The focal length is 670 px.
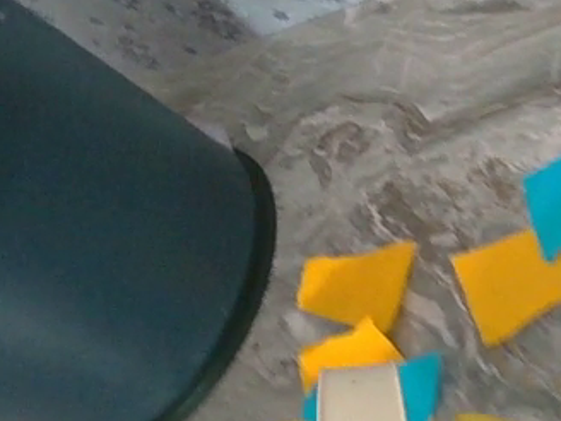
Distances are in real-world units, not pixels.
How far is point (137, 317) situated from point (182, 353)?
0.120 ft

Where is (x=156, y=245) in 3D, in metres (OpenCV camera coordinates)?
(-0.066, 0.019, 0.377)

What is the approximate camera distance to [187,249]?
0.389 m

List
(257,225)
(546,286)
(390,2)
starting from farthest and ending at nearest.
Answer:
1. (390,2)
2. (257,225)
3. (546,286)

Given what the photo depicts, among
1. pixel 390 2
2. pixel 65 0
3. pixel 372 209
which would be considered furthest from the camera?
pixel 65 0

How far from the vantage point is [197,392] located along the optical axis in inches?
15.81

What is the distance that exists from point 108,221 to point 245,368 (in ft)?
0.378

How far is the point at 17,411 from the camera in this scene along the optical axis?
38.5 centimetres

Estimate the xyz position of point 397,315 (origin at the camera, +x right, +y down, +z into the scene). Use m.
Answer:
(0.060, 0.053, 0.336)

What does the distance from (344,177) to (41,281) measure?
7.05 inches

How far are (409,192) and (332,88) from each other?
12.9cm

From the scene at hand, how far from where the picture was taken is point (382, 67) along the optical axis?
0.440m

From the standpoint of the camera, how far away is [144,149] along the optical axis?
38.3cm

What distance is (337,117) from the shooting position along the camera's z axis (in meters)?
0.447

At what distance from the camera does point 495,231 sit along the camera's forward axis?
0.318 meters

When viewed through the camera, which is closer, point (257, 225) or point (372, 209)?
point (372, 209)

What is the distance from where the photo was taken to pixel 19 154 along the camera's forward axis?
0.330m

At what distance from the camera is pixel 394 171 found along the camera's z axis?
0.386m

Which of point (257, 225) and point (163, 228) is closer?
point (163, 228)

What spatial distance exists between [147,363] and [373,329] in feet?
0.435

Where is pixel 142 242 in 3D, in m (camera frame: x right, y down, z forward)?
(-0.072, 0.017, 0.371)

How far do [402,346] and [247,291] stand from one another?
0.116m

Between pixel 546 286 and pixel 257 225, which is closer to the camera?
pixel 546 286
